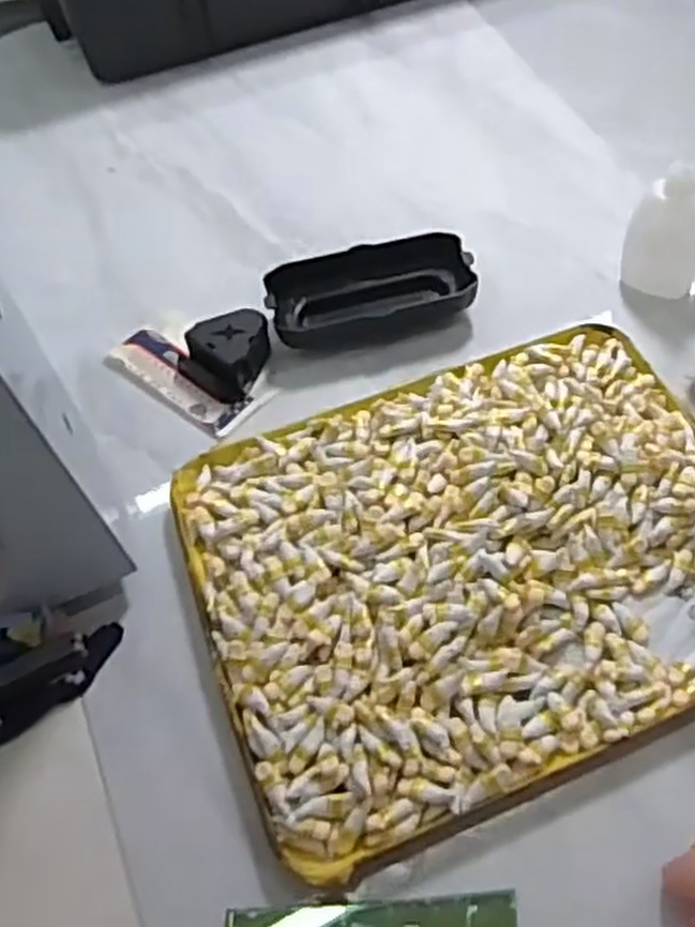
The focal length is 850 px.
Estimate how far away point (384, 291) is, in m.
0.46
